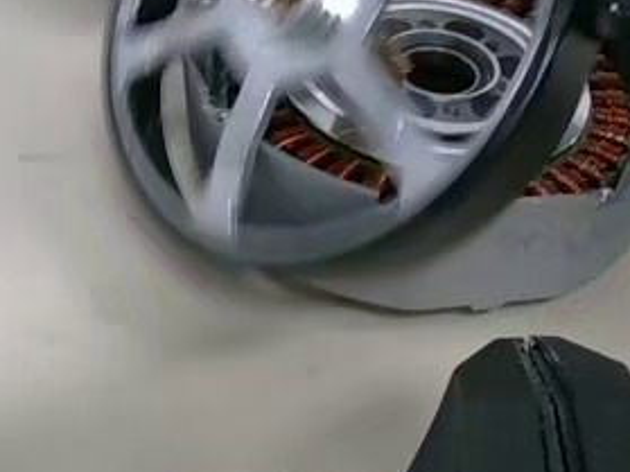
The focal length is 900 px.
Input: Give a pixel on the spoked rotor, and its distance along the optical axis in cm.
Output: x=321, y=3, 12.6 centimeters
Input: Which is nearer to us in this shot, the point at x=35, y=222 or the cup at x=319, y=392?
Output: I can't spot any cup.
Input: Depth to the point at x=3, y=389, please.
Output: Approximately 13.9 centimeters.
